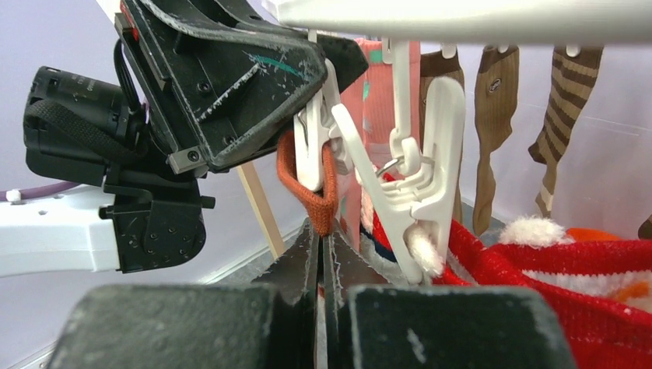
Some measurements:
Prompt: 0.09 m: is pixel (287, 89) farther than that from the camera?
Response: Yes

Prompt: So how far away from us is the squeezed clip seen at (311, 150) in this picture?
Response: 0.134 m

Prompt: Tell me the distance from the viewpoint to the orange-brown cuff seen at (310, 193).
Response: 0.125 m

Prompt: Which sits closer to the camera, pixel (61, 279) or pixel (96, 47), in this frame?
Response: Pixel (96, 47)

